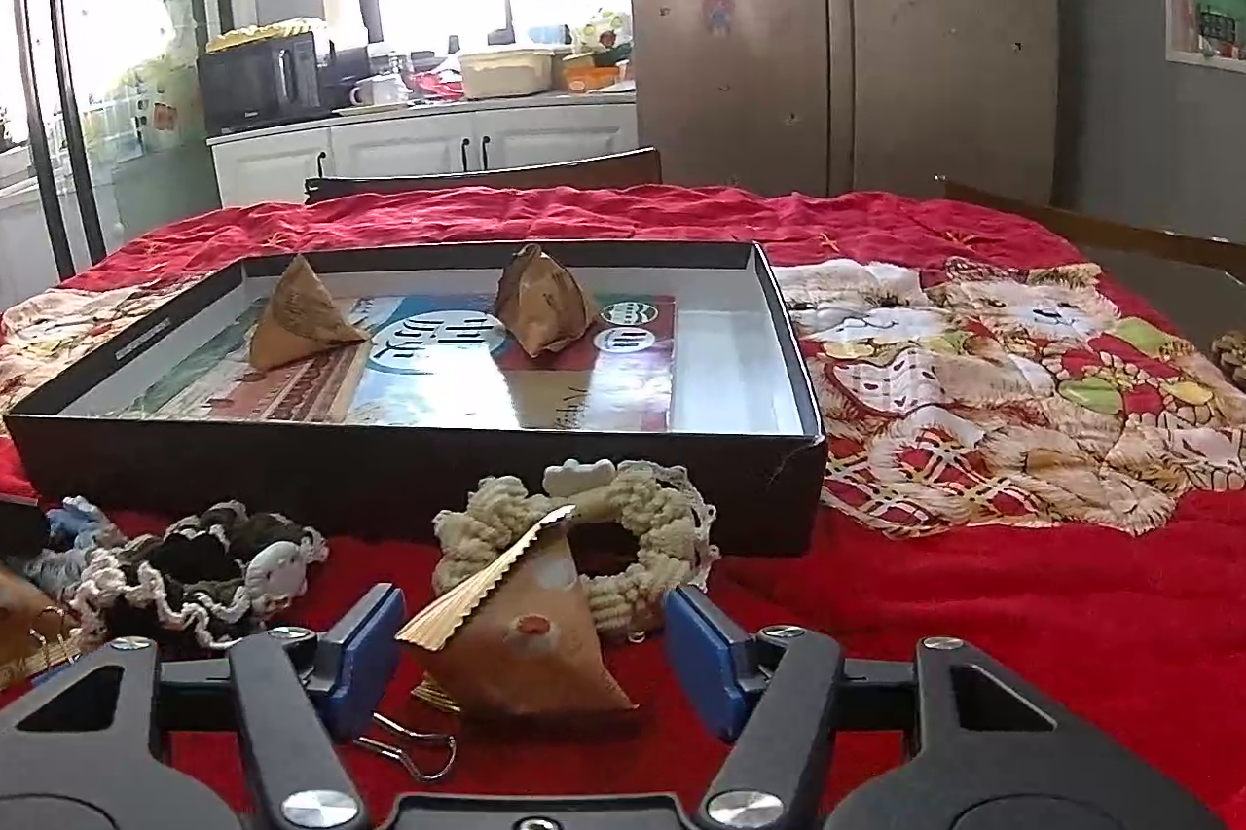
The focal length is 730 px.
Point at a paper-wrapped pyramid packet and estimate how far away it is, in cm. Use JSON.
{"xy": [510, 641], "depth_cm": 14.8}
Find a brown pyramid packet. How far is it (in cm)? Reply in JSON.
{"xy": [299, 320], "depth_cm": 34.8}
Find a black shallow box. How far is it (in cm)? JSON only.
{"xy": [348, 479], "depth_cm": 22.4}
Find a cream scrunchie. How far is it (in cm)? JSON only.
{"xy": [650, 500], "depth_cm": 19.0}
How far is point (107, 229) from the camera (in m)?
1.826
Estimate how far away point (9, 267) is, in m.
2.206
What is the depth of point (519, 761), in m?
0.154
